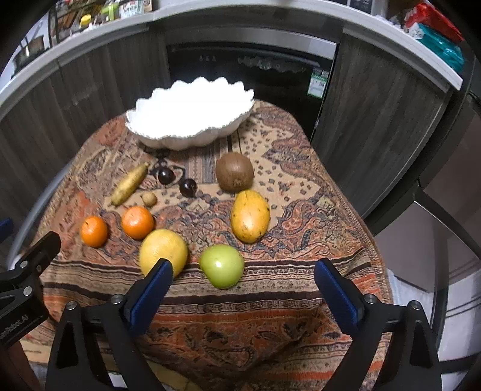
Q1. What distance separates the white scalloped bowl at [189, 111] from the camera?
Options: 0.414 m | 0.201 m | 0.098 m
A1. 0.414 m

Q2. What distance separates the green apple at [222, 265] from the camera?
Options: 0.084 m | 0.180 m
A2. 0.180 m

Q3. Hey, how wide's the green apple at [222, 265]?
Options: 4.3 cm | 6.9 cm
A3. 4.3 cm

